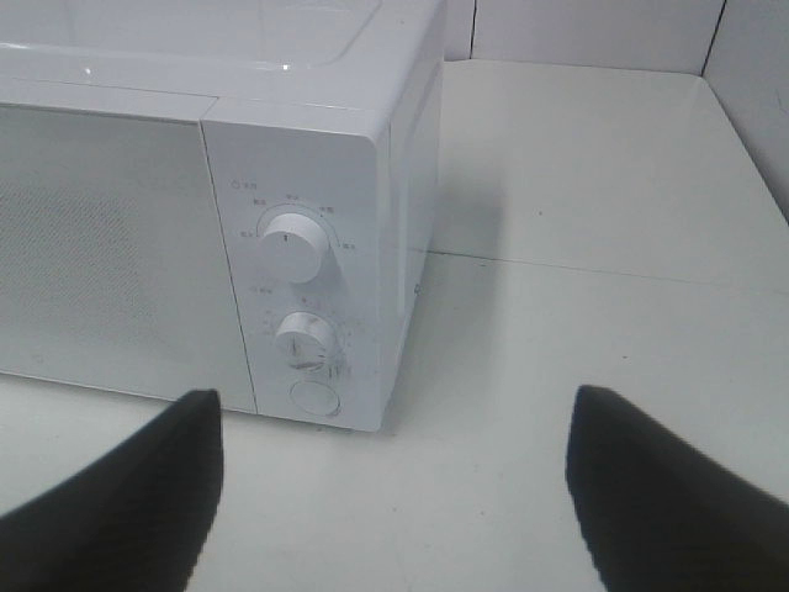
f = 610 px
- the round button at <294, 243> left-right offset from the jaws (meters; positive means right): -0.049
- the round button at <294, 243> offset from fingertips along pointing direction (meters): 0.211
